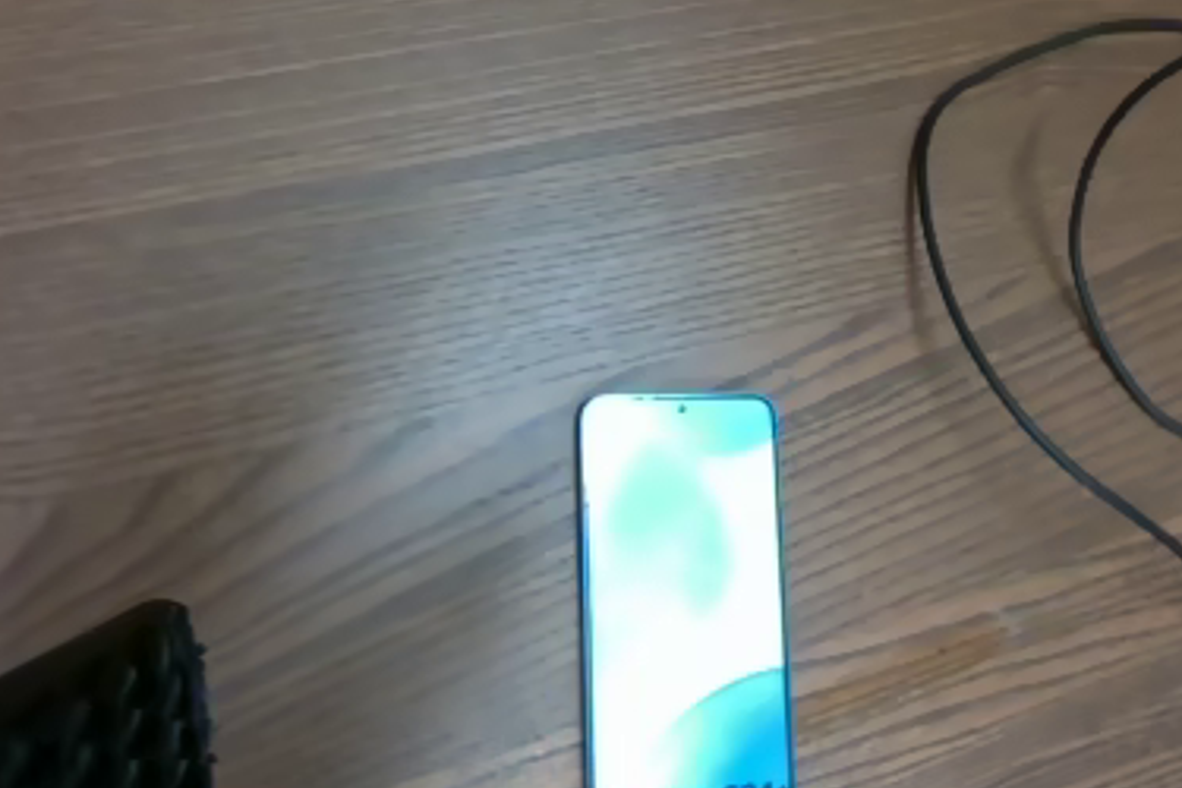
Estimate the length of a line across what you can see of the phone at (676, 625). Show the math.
True size ≈ 7.6 cm
Edge pixels: (580, 628), (785, 622)
Size in the image = √((785 − 580)² + (628 − 622)²) = 205 px
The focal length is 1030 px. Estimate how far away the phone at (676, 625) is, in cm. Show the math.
Depth = focal length × true size ÷ size in the image = 1030 × 7.6 ÷ 205 = 38.2 cm
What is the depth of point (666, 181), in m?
0.407
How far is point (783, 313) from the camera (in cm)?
41.1
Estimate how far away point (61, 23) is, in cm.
35.3
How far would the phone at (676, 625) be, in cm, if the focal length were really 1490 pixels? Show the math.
Depth = focal length × true size ÷ size in the image = 1490 × 7.6 ÷ 205 = 55.2 cm
